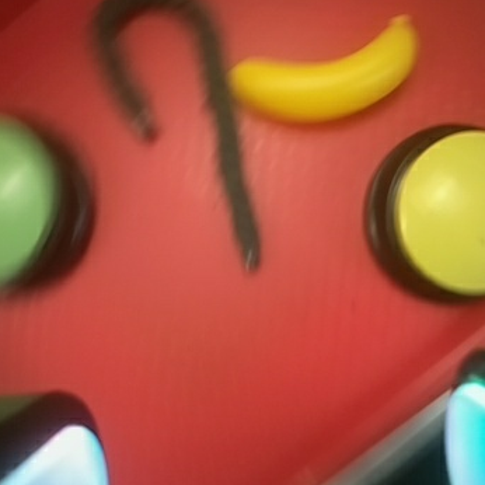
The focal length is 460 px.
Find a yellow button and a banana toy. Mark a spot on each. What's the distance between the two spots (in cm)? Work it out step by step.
Yellow button: pixel (470, 210), depth ≈ 20.3 cm
Banana toy: pixel (327, 74), depth ≈ 21.8 cm
Gap across the image ≈ 9.0 cm
Depth gap = 21.8 − 20.3 = 1.5 cm
Total distance = √(gap across the image² + depth gap²) = √(9.0² + 1.5²) = 9.1 cm
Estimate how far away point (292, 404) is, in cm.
23.7
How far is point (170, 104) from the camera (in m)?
0.239
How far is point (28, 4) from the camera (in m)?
0.240
